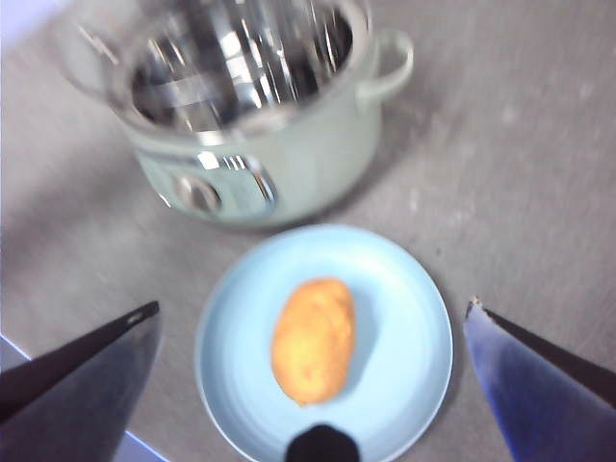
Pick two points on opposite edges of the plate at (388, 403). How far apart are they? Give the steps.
Real size ≈ 20.2 cm
Edges: (196, 343), (451, 343)
Size in pixels = 451 - 196 = 255 px
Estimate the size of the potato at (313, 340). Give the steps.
Real size ≈ 8.7 cm
Edges: (313, 280), (313, 402)
Size in pixels = 402 - 280 = 122 px
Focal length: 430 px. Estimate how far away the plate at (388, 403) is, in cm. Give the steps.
Distance = focal length · real size / size in pixels = 430 · 20.2 / 255 = 34.1 cm
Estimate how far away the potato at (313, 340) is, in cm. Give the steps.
Distance = focal length · real size / size in pixels = 430 · 8.7 / 122 = 30.7 cm
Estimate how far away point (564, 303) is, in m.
0.349
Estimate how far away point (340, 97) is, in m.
0.333
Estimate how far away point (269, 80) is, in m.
0.478
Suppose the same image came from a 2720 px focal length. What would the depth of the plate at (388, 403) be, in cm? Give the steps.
Distance = focal length · real size / size in pixels = 2720 · 20.2 / 255 = 215.5 cm
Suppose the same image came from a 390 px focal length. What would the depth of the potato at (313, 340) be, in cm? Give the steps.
Distance = focal length · real size / size in pixels = 390 · 8.7 / 122 = 27.8 cm
